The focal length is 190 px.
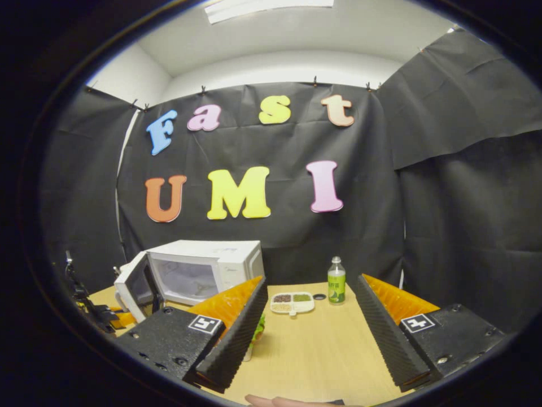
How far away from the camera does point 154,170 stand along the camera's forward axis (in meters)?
0.983

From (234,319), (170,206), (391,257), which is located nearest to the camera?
(234,319)

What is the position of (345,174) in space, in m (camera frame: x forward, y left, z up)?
(0.874, -0.382, 0.176)

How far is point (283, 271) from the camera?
88.7cm

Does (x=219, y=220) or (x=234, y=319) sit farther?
(x=219, y=220)

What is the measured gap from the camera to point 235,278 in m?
0.498

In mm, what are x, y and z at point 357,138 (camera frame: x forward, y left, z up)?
(864, -466, 418)

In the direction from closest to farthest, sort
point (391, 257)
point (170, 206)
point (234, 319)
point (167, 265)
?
1. point (234, 319)
2. point (167, 265)
3. point (391, 257)
4. point (170, 206)

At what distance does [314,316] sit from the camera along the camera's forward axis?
0.472 metres

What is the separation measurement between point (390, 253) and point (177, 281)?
1.090m

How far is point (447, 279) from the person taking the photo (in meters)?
0.387

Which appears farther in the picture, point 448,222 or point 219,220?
point 219,220

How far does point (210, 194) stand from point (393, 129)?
113.3 cm

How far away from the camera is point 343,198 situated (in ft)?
2.900

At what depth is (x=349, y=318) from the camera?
41.6 cm

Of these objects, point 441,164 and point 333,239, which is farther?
point 333,239

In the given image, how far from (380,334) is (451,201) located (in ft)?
2.364

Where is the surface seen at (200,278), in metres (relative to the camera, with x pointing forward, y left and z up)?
(0.702, 0.331, -0.371)

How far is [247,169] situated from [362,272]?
0.895 meters

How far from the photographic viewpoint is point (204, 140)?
1.009 m

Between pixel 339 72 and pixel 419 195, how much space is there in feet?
4.283

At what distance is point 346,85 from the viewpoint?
95.8cm

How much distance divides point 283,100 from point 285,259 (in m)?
1.082
